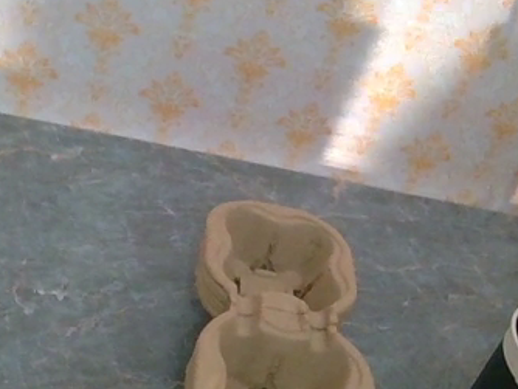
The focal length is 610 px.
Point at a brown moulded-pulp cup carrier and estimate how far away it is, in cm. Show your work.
Pixel: (279, 374)
Edge pixels: (196, 346), (366, 364)
Span in the image = sqrt((366 - 196)**2 + (364 - 346)**2) = 171 px
Actual span ~ 10.1 cm
Distance = focal length * actual span / span in the image = 610 * 10.1 / 171 = 36.0 cm
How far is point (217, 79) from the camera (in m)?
0.603
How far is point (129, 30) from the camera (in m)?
0.569
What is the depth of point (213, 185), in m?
0.582
